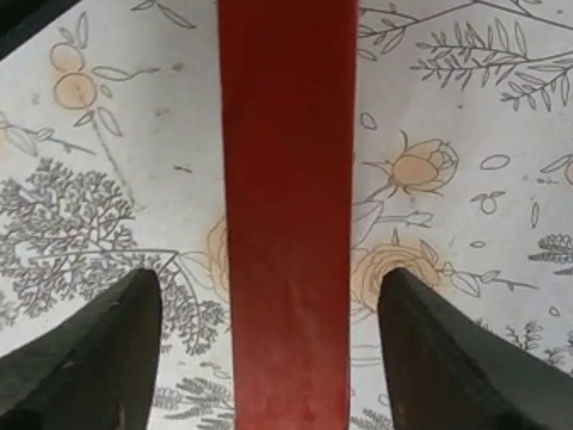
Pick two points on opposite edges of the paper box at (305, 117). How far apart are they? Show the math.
True size ≈ 2.4 cm
Endpoints: (222, 121), (355, 115)
Apparent size = sqrt((355 - 222)^2 + (121 - 115)^2) = 133 px
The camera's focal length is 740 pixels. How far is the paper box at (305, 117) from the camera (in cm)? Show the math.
Depth = focal length * true size / apparent size = 740 * 2.4 / 133 = 13.4 cm
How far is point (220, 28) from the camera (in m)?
0.12
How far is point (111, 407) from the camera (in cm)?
10.2
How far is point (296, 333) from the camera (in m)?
0.15
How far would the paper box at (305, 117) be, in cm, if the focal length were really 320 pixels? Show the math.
Depth = focal length * true size / apparent size = 320 * 2.4 / 133 = 5.8 cm
